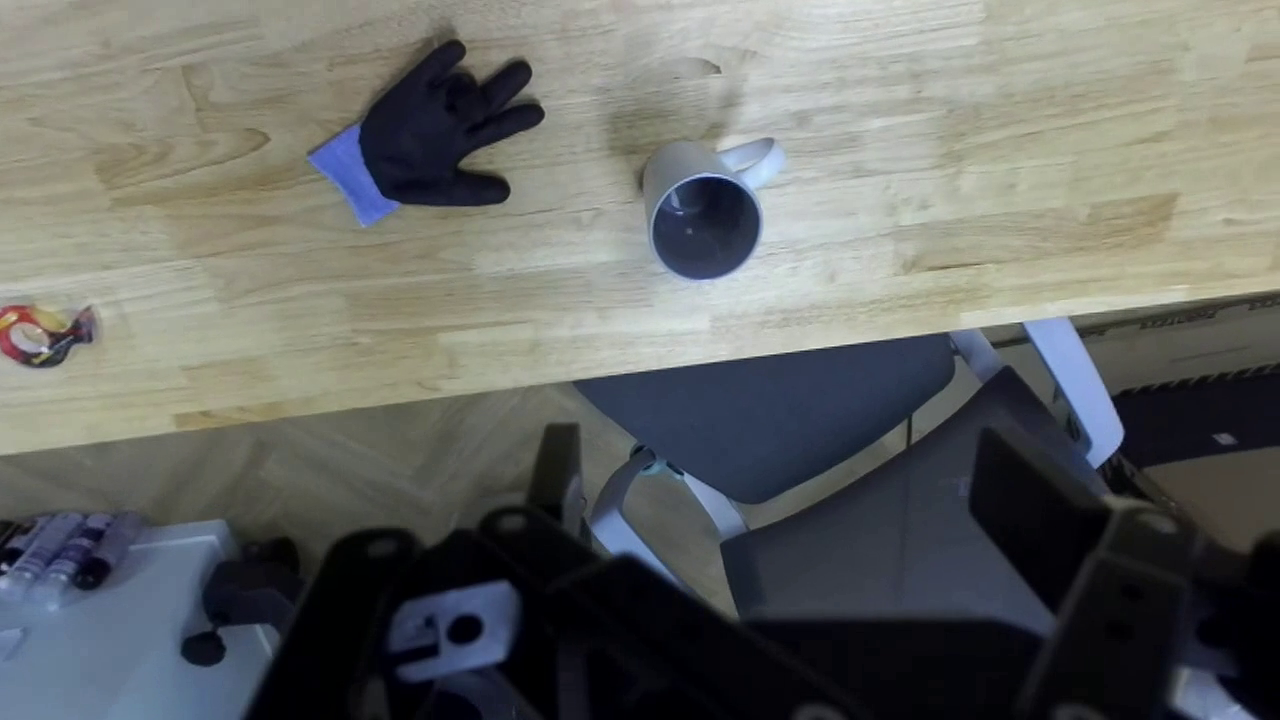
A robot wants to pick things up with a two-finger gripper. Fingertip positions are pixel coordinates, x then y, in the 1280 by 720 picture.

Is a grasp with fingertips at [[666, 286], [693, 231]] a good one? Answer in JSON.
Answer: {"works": true}

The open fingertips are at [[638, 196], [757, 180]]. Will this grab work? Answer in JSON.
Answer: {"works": true}

